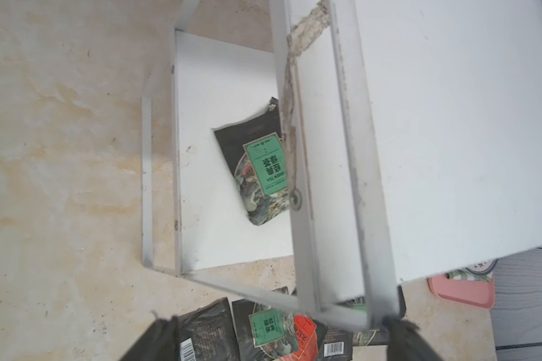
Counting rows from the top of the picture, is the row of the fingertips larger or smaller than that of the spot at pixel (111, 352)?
Smaller

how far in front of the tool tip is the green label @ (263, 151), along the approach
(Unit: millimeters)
199mm

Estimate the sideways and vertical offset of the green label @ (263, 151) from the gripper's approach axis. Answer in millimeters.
Left by 6mm / down by 48mm

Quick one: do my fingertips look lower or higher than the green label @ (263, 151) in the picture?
Lower

